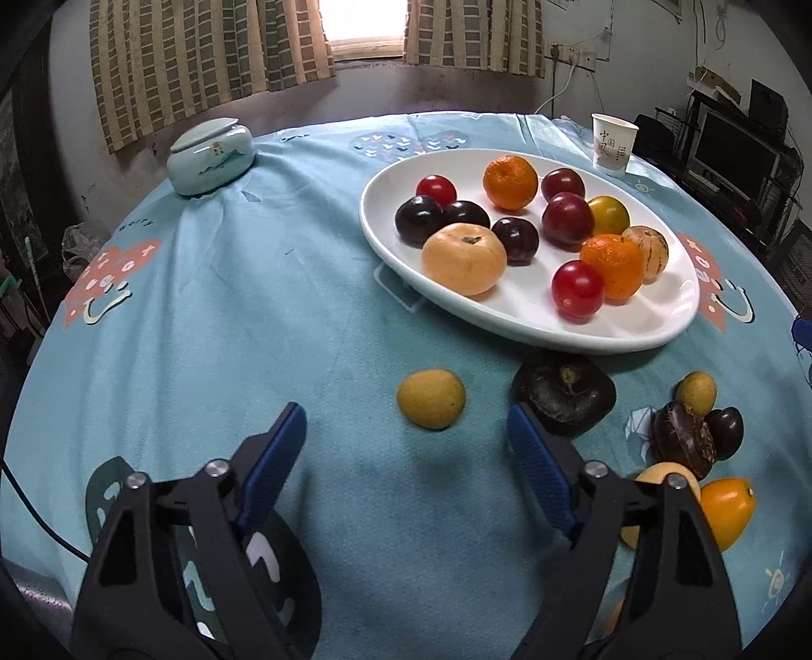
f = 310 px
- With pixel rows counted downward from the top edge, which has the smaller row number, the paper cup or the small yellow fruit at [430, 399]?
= the paper cup
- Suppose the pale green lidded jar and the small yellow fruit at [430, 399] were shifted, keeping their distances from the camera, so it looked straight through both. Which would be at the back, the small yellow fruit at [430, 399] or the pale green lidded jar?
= the pale green lidded jar
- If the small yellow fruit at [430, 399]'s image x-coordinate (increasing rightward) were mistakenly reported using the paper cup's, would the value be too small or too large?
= too large
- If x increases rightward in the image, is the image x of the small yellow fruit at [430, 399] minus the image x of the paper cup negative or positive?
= negative
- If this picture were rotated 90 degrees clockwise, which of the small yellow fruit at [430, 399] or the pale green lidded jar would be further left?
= the small yellow fruit
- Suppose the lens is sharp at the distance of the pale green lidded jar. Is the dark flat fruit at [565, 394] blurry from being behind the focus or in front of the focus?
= in front of the focus
